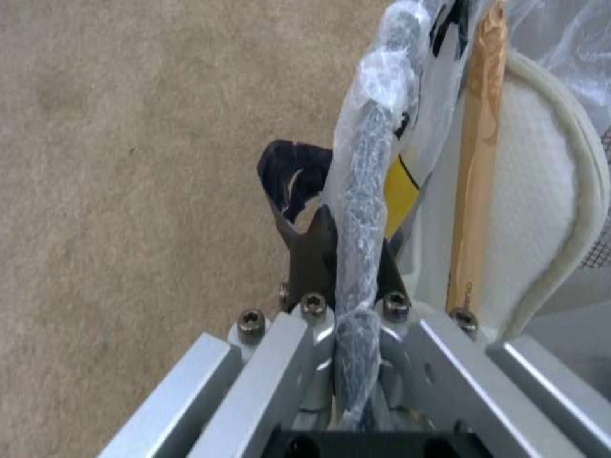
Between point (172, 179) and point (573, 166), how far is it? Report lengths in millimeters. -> about 378 mm
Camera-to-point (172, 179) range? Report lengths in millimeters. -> about 384 mm
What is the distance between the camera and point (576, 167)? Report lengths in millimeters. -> about 132 mm
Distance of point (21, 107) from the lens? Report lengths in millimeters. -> about 393 mm
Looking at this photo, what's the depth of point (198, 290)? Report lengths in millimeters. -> about 355 mm
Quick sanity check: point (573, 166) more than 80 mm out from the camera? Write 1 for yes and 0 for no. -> 1
